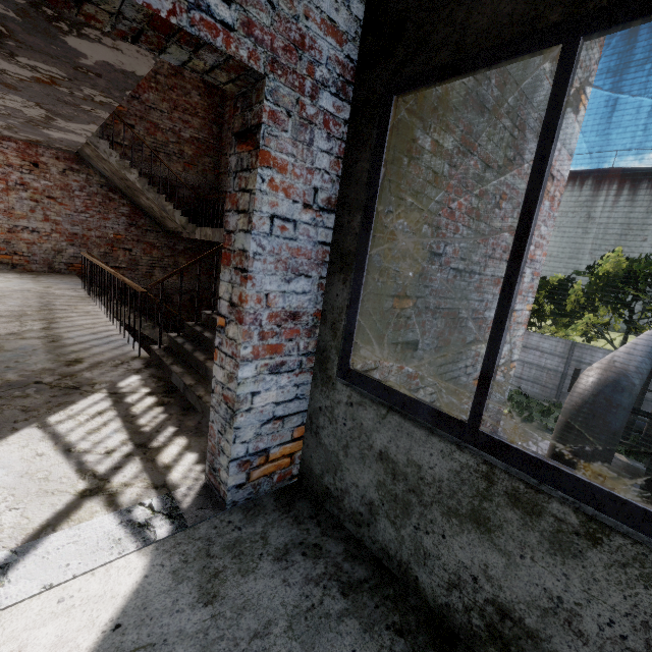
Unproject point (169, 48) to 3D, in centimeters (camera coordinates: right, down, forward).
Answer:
(-63, -112, 131)

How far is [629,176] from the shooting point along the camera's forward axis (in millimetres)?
61438

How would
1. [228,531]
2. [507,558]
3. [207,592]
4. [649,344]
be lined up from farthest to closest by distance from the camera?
[649,344], [228,531], [207,592], [507,558]

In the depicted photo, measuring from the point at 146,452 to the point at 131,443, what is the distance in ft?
0.54

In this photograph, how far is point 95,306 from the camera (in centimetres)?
605

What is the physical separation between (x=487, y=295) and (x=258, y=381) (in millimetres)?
2853

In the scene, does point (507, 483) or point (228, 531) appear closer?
point (507, 483)

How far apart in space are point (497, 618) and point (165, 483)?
1.81m

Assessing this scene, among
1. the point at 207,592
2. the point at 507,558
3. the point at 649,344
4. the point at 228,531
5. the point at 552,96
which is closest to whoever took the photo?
the point at 552,96

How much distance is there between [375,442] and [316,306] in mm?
826

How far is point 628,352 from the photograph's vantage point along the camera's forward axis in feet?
17.1

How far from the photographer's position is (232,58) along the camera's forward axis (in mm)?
1321

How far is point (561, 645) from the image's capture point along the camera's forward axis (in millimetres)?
1121

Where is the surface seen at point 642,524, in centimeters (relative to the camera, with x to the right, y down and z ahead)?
(94, 59, 97)

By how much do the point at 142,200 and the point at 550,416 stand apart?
19.9 m

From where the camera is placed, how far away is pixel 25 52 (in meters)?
3.60

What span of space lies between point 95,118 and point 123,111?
4.79m

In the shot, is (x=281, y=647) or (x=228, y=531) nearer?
(x=281, y=647)

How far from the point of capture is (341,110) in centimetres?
172

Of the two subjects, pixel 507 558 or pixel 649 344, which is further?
pixel 649 344

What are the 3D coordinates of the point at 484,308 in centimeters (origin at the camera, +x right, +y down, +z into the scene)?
(175, -20, 359)

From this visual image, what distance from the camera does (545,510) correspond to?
114 centimetres

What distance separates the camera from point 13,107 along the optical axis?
219 inches
